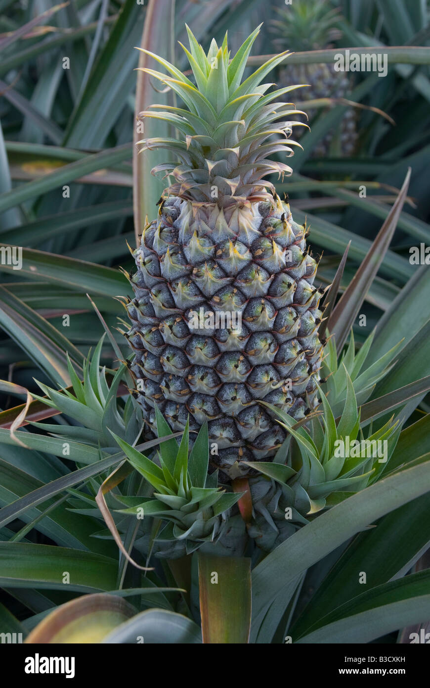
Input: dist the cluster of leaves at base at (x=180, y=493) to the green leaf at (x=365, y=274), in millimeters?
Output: roughly 244 millimeters
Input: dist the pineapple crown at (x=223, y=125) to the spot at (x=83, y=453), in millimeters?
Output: roughly 230 millimeters
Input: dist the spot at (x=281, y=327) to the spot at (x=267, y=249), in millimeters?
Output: roughly 50 millimeters
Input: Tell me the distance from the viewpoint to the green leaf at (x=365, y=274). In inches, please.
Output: roughly 25 inches
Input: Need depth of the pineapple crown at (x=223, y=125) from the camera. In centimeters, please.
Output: roughly 49 centimeters
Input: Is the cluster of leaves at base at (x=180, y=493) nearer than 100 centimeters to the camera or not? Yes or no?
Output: yes
